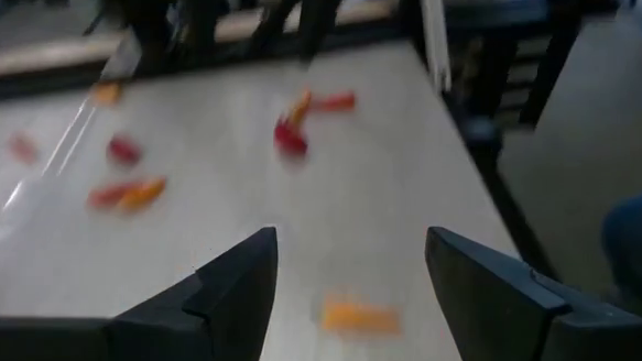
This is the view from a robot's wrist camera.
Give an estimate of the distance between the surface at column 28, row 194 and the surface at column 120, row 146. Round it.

I'd say 11 cm.

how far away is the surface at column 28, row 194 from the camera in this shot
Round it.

It's about 39 cm away.

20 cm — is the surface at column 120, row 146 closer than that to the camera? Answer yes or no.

No

